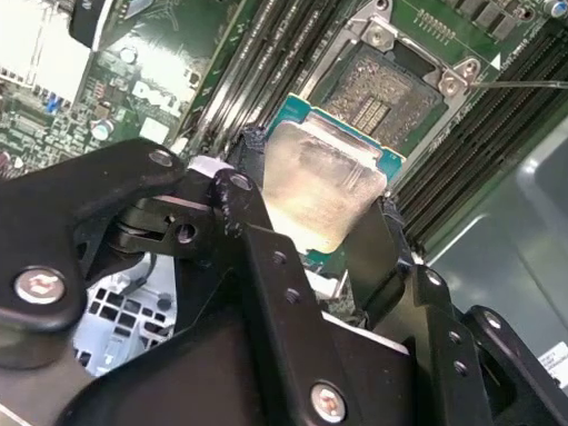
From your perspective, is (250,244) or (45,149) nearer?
(250,244)

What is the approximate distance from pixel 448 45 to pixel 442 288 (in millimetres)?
144

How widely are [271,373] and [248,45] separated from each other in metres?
0.18

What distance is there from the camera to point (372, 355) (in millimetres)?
86

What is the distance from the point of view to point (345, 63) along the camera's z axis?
0.22 m

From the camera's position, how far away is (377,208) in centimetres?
14.7

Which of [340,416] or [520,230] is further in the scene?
[520,230]

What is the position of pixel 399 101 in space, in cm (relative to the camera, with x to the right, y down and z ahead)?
(6.0, -5.7, 22.8)

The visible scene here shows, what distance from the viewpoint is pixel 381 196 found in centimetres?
15.1

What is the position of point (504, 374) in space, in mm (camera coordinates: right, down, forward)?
(50, 37, 100)

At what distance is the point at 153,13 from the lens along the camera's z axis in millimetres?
207

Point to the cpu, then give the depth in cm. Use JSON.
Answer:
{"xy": [322, 177], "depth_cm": 14.3}

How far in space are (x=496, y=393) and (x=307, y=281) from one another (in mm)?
56

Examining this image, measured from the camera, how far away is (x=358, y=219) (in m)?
0.15

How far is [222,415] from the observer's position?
60 millimetres

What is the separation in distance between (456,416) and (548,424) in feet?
0.11

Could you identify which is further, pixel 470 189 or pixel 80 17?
pixel 470 189

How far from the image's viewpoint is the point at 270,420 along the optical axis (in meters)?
0.06
